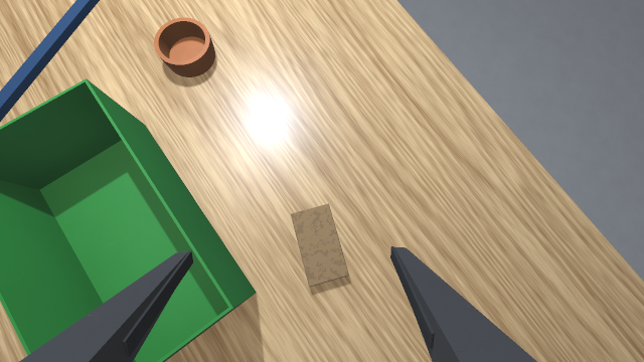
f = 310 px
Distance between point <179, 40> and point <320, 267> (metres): 0.269
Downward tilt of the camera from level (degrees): 76
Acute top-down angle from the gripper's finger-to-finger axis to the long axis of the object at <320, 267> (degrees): 76
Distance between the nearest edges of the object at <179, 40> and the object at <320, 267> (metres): 0.170
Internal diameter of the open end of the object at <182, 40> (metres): 0.044
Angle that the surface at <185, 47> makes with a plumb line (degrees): 90
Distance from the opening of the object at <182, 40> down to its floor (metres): 0.021
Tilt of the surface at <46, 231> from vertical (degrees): 0
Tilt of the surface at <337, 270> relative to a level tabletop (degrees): 0
